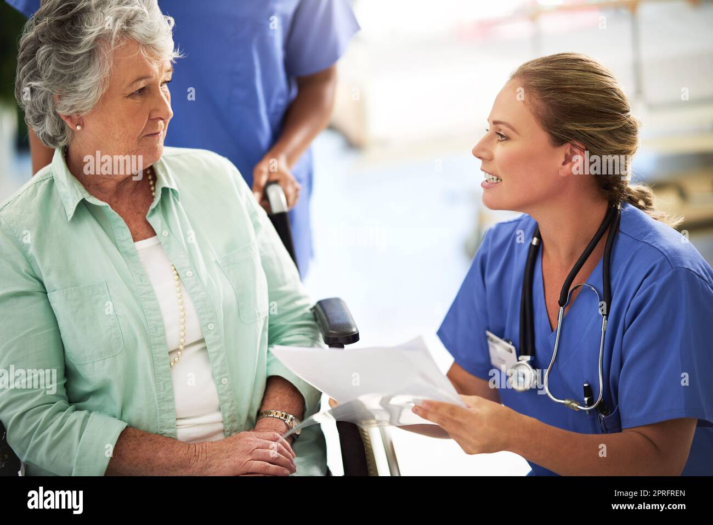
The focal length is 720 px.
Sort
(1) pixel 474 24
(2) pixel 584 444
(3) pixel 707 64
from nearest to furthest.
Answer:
(2) pixel 584 444, (3) pixel 707 64, (1) pixel 474 24

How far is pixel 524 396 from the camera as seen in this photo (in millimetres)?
1429

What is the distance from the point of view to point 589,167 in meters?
1.32

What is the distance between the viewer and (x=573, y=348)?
1334mm

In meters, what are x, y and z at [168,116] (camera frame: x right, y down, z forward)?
(-0.35, -0.27, 1.32)

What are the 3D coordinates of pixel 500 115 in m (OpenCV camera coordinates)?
(0.27, -0.27, 1.33)

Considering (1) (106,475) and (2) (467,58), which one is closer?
(1) (106,475)

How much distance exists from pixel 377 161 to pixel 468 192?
2.51 feet

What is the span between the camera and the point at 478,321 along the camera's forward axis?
4.98 ft

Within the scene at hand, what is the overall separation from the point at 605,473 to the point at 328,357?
51 centimetres

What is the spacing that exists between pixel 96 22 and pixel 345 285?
235 centimetres

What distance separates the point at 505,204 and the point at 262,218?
0.51 m

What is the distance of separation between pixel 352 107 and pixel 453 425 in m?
3.80

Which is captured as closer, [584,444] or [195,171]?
[584,444]

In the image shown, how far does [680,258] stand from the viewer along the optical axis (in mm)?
1208

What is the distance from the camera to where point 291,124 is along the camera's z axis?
6.16 ft

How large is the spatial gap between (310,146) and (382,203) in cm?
229

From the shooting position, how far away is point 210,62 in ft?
5.47

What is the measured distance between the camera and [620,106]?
130 cm

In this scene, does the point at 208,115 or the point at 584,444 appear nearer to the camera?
the point at 584,444

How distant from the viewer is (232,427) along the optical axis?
137 cm

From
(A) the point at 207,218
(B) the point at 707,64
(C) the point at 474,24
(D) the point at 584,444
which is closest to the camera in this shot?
(D) the point at 584,444

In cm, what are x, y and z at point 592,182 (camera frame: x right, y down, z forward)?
(44, -15, 133)
